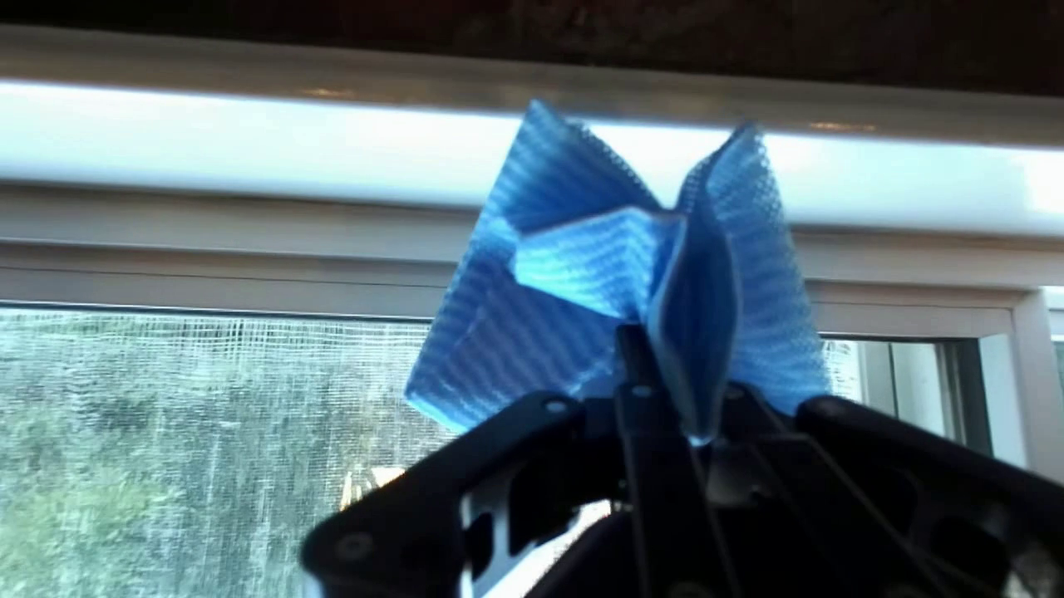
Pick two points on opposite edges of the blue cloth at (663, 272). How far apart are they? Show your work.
Actual span: about 8.7 cm
Opposite edges: (460, 264), (800, 278)
Span in pixels = sqrt((800 - 460)^2 + (278 - 264)^2) = 340 px
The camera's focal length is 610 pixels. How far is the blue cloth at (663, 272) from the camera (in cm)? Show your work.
Depth = focal length * actual span / span in pixels = 610 * 8.7 / 340 = 15.6 cm
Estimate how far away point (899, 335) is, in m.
0.308
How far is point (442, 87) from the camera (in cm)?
18.5
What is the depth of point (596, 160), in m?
0.158
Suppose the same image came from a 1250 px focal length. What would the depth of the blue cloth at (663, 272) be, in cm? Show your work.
Depth = focal length * actual span / span in pixels = 1250 * 8.7 / 340 = 32.0 cm
